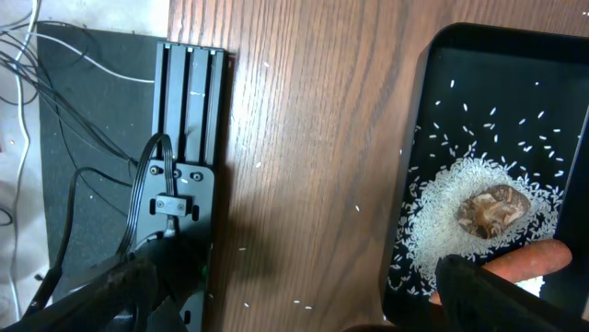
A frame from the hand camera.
### how much do i slide the jaws over and up or down so they're lined up on the black tray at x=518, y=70
(Unit: cm) Answer in a sentence.
I'd say 20.4 cm to the right and 3.2 cm up.

### Are my finger tips less than 20 cm off from the carrot? (Y/N)
N

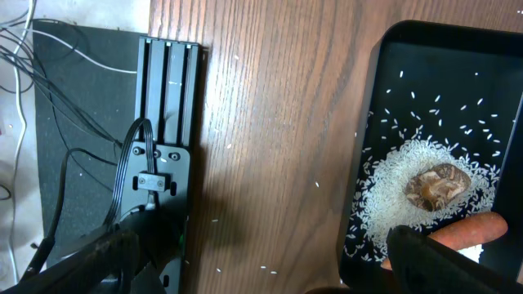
### how much do i slide the jaws over and up or down so they're lined up on the black tray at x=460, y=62
(Unit: cm) Answer in a sentence.
I'd say 20.2 cm to the right and 3.2 cm up.

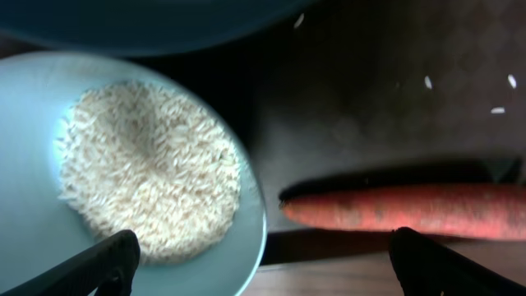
### how much do i slide the jaws over and up or down so they're lined up on the bowl at x=29, y=130
(Unit: cm) Answer in a sentence.
I'd say 10.3 cm to the left and 2.8 cm up.

